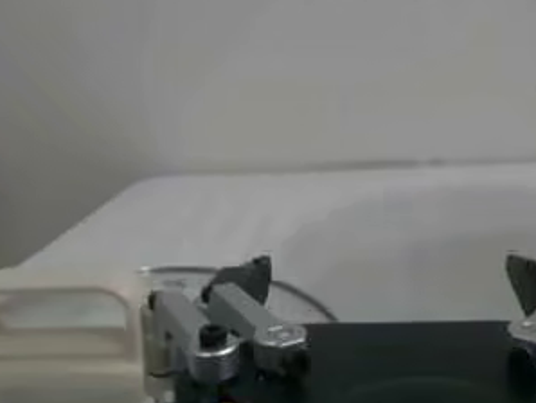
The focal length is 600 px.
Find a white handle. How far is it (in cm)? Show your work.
Pixel: (72, 348)
Endpoints: (52, 270), (52, 373)
Span in the image = 373 - 270 = 103 px
True span: about 4.7 cm
Depth = focal length * true span / span in the image = 600 * 4.7 / 103 = 27.4 cm
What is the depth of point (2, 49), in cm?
67.4
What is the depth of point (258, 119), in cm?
68.8
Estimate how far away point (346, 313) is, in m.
0.36
